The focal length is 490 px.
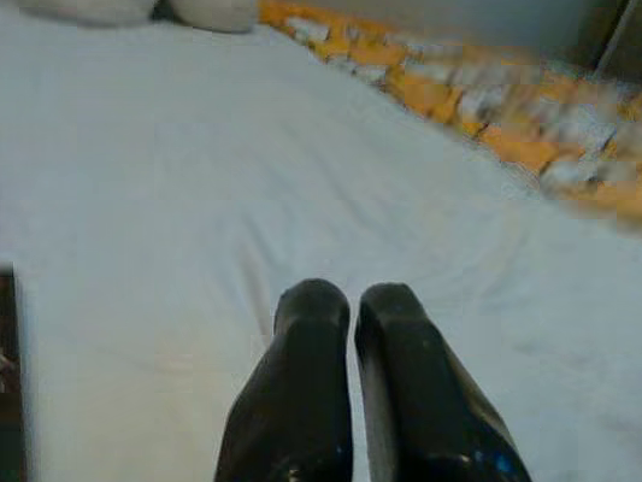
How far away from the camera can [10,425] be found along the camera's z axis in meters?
0.217

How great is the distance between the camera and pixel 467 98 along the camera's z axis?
35.54 inches

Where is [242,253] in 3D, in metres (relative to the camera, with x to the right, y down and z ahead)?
(-0.064, 0.011, 0.398)

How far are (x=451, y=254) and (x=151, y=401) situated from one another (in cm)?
29.5

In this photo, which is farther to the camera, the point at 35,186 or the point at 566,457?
the point at 35,186

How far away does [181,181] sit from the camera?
0.491 m

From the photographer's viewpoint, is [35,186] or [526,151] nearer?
[35,186]

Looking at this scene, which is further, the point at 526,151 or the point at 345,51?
the point at 345,51

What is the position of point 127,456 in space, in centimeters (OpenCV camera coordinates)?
(-9.6, 10.6, 23.4)

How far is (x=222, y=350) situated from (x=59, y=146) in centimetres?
34.5

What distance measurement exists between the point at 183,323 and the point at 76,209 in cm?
17.7

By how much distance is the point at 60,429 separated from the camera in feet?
0.787

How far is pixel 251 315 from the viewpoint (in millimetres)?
335

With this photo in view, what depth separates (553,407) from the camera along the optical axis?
33.1cm

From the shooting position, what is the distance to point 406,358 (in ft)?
0.239

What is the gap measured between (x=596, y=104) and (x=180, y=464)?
3.417 ft

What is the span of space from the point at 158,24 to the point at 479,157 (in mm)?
744

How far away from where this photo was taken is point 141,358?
28.4 centimetres

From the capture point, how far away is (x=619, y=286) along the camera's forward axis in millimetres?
461

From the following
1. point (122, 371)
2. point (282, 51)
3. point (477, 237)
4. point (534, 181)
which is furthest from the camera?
point (282, 51)

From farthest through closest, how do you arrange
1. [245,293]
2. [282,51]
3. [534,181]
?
[282,51], [534,181], [245,293]

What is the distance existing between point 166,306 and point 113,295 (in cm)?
3.7

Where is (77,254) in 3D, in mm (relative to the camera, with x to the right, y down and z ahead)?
(-182, 11, 360)
